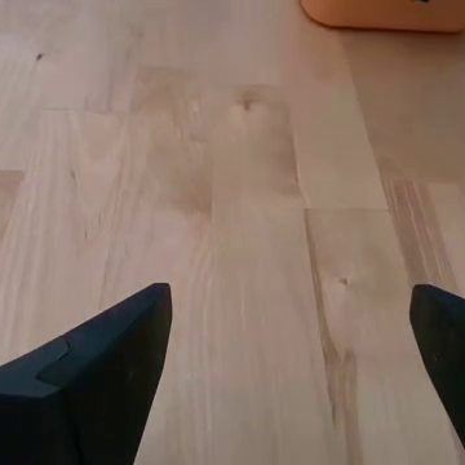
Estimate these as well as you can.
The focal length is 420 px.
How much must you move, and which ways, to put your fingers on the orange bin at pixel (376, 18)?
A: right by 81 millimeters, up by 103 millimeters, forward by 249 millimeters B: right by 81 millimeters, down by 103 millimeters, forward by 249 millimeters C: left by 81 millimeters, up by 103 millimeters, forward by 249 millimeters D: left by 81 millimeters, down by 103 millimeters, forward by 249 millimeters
A

